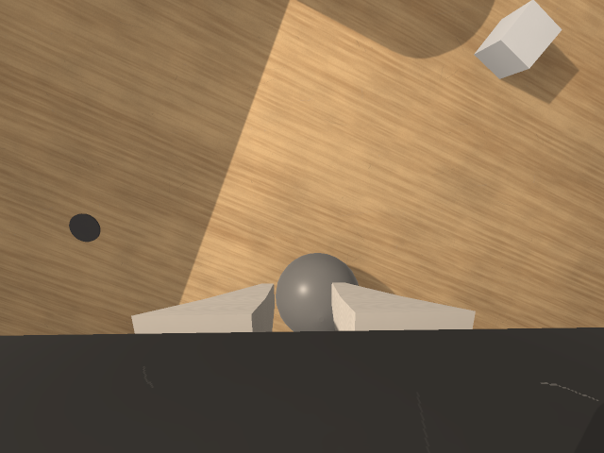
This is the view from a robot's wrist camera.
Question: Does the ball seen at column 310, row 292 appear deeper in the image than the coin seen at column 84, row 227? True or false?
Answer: False

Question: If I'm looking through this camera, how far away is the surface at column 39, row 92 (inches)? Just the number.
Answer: 8.2

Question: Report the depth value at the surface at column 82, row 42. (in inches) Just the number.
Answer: 7.9

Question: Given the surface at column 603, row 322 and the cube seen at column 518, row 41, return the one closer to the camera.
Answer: cube seen at column 518, row 41

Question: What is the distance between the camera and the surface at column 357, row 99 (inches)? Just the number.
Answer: 8.5

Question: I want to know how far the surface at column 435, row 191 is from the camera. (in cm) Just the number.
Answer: 23.6

